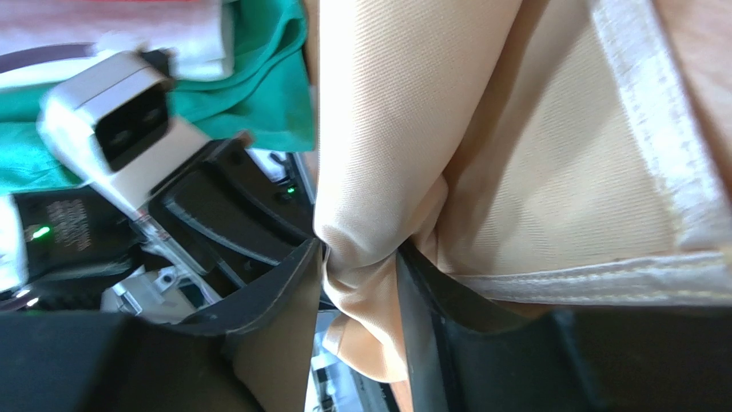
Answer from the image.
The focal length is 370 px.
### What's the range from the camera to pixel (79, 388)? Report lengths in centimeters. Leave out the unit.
3.0

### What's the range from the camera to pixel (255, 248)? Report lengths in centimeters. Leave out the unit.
18.8

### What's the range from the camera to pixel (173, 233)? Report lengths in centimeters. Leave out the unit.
18.4

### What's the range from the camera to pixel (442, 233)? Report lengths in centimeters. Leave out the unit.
14.7

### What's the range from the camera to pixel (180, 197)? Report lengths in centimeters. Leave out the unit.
18.2

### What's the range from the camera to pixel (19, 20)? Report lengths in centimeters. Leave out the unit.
27.8

